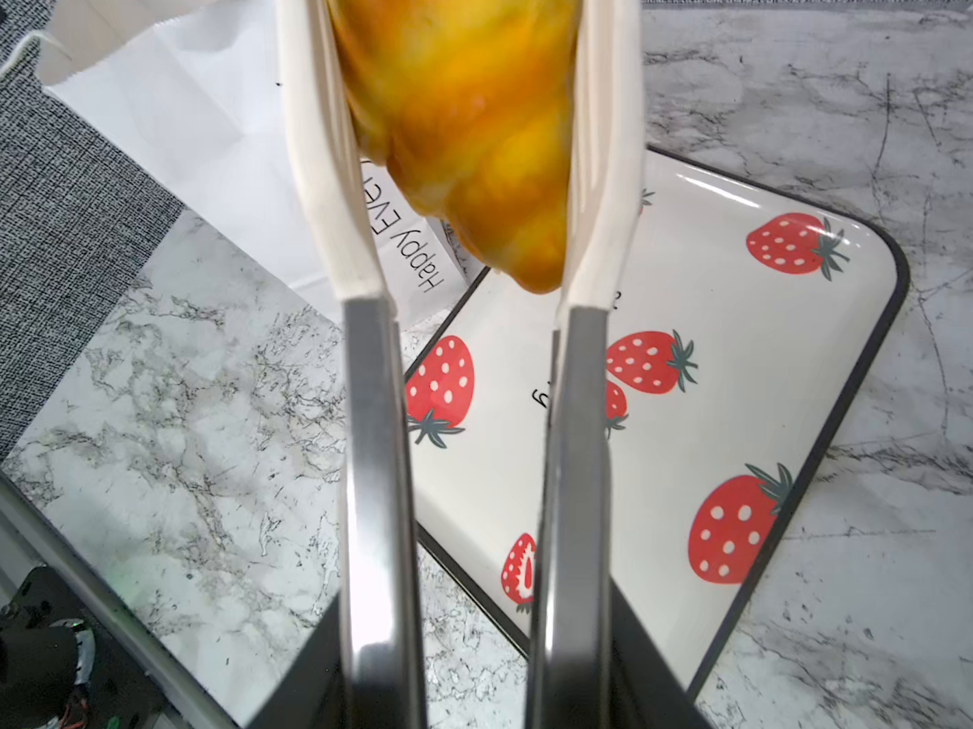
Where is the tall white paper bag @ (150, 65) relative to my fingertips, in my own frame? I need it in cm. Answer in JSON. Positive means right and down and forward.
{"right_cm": -15.2, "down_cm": -9.0, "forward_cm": 16.0}

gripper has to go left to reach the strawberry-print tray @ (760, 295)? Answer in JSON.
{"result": false}

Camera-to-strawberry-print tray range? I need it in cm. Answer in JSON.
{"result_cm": 33.9}

